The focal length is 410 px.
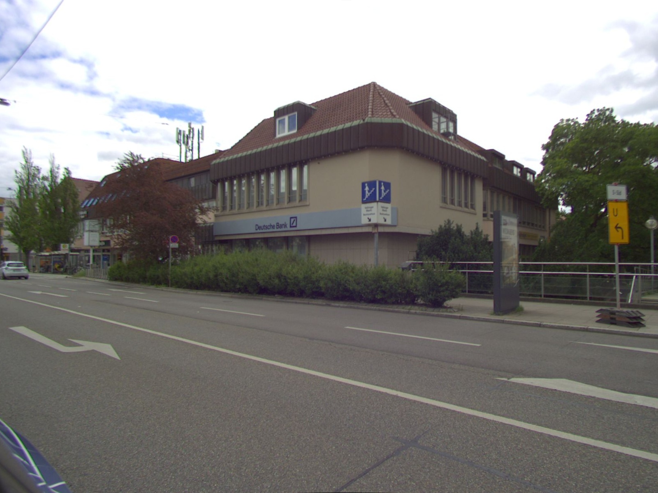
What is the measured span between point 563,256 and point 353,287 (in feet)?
59.2

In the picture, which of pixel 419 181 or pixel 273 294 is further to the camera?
pixel 419 181

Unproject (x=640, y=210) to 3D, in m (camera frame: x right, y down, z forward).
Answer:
(26.77, -3.03, 33.91)

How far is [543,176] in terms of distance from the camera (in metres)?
33.6

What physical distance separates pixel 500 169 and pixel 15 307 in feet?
107

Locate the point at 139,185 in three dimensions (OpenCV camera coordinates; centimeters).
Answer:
(-1204, -376, 2678)

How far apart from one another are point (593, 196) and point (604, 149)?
4.98 m

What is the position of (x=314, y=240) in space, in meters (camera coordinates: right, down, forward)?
(-0.83, -0.35, 24.10)

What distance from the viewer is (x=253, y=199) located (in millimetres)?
27624

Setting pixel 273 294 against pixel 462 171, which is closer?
pixel 273 294

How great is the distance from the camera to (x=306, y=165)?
24098 mm

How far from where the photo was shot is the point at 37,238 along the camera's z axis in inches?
2292

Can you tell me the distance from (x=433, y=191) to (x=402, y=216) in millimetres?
3493

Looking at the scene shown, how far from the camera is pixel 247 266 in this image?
55.6 feet

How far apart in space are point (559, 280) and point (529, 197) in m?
15.4

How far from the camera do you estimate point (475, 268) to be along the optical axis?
15.6 meters

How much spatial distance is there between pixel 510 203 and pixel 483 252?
2151cm

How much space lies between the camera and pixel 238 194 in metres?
28.1

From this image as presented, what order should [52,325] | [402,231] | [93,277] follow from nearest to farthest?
[52,325] → [402,231] → [93,277]

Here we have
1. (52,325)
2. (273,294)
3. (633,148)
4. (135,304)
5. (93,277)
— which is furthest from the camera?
(93,277)

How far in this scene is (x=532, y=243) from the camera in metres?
37.9

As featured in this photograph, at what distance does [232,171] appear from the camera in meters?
27.7

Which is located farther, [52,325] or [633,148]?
[633,148]
